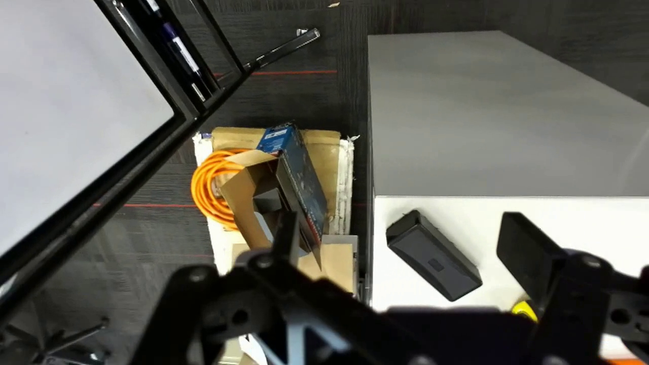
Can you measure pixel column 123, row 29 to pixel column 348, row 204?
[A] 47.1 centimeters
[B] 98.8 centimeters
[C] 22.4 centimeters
B
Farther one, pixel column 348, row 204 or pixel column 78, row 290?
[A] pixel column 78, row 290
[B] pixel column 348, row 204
A
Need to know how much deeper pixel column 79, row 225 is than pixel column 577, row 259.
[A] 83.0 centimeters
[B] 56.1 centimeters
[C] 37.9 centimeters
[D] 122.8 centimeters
C
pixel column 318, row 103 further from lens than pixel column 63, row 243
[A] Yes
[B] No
A
